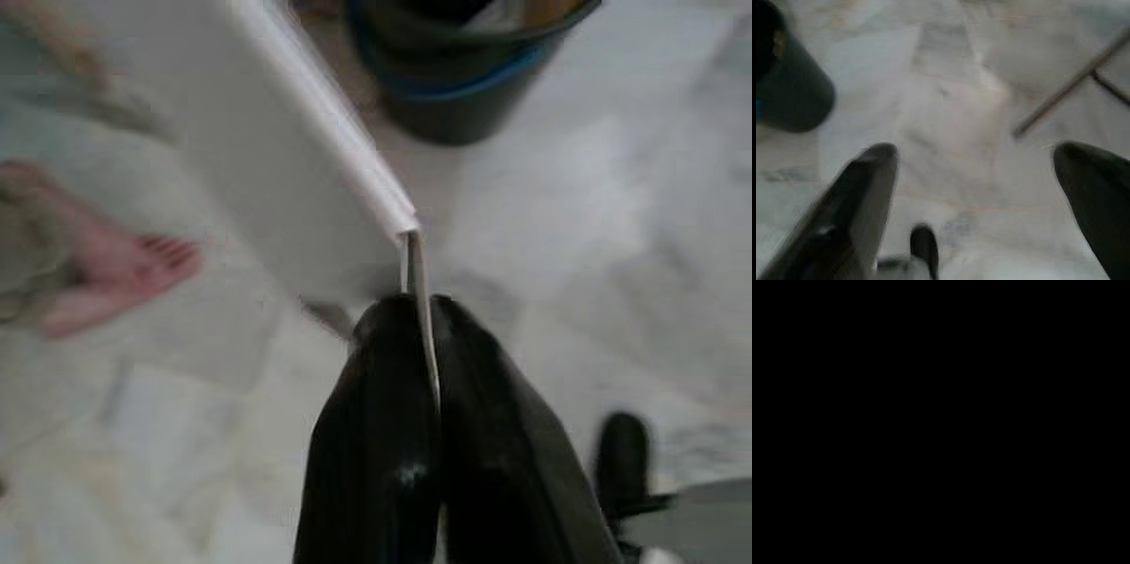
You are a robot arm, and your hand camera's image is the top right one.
Q: Of the surface at 997,244 and the surface at 860,115, which lies nearer to the camera?
A: The surface at 997,244
Q: Estimate depth: the surface at 1066,157. (Unit: centimeters) No need to be exact.
A: 9cm
Q: Tell me which of the surface at 1092,184 and the surface at 916,56 is more distant from the lens.
A: The surface at 916,56
Q: Need depth of the surface at 875,20 from the camera. (Unit: centimeters) No need to be exact.
A: 84cm
Q: how far away is the surface at 1092,184 from the surface at 997,244
(Unit: centimeters) No need to be exact.
A: 61cm
Q: Give me the range from the camera to the surface at 922,29. (Unit: centimeters) No need to be exact.
A: 83cm
Q: Work out how far the surface at 875,20 is from the surface at 860,115. (Unit: centimeters) No need to be exact.
A: 35cm
